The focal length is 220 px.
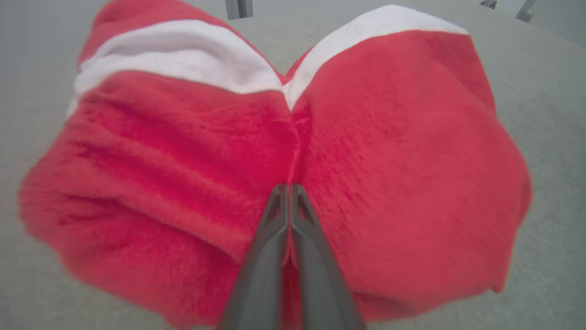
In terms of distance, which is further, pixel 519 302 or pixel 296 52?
pixel 296 52

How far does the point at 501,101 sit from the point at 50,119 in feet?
1.282

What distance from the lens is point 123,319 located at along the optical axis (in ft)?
0.299

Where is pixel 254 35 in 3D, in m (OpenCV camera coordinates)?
(-0.046, -0.164, 0.259)

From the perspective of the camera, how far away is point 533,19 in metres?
0.773

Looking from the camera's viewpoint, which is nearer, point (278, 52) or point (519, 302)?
point (519, 302)

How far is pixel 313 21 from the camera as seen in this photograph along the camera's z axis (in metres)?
0.298

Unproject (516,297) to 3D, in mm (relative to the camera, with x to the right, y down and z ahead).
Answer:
(118, 65, 111)

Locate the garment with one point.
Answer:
(389,160)

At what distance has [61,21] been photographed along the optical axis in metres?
0.408

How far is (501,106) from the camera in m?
0.210

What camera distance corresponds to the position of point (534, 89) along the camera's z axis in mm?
236

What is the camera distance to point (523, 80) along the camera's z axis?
0.244 meters

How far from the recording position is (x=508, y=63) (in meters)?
0.257

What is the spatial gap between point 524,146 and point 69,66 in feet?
1.371

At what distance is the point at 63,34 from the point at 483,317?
744 mm
